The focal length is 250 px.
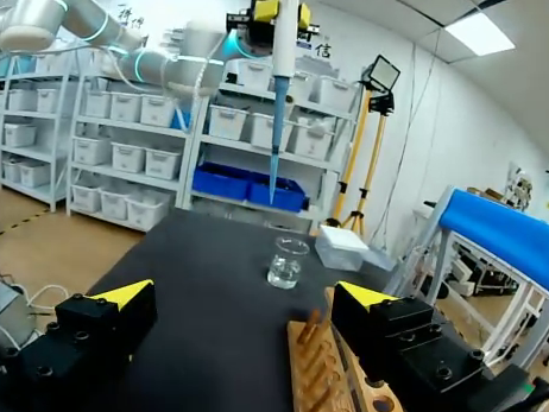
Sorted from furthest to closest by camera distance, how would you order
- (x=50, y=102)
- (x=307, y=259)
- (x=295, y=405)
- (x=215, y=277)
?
1. (x=50, y=102)
2. (x=307, y=259)
3. (x=215, y=277)
4. (x=295, y=405)

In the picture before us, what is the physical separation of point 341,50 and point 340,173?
4.381ft

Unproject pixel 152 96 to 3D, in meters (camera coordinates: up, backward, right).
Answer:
(0.817, -1.580, -0.890)

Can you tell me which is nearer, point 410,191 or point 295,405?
point 295,405

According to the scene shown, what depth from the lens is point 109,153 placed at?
1.94m

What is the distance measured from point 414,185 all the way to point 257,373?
9.324 ft

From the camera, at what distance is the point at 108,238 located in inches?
68.55

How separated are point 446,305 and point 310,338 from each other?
257.5cm

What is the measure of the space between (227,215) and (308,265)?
5.387 ft

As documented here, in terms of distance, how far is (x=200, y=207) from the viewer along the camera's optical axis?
2120mm

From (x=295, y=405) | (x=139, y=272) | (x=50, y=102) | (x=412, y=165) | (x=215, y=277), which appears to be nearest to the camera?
(x=295, y=405)

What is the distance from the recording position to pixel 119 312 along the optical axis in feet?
0.22

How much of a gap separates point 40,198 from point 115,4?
2.37 m

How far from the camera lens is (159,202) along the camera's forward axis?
6.457ft

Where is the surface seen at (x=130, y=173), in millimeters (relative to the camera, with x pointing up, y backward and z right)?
(258, -1790, -1168)

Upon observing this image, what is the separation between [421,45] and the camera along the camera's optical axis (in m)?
2.11

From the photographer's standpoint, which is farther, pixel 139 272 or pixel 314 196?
pixel 314 196

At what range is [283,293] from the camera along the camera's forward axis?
1.458 ft

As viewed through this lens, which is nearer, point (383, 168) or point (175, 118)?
point (175, 118)

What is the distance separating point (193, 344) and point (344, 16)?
2.91 meters

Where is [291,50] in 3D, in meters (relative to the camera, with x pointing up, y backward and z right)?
(0.165, -0.231, 0.023)

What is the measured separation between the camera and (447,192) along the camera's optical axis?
365 millimetres

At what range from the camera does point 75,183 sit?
6.013ft
